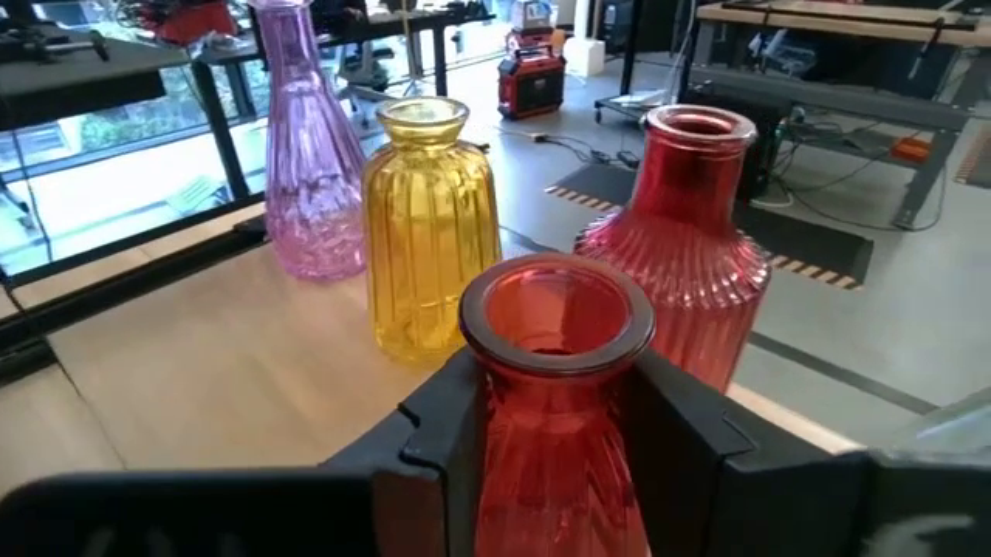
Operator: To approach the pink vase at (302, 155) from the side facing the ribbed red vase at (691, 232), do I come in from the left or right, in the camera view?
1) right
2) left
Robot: 1
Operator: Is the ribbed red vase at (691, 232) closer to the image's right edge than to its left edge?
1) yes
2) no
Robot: 1
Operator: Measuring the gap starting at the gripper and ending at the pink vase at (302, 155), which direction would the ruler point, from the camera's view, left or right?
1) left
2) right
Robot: 1
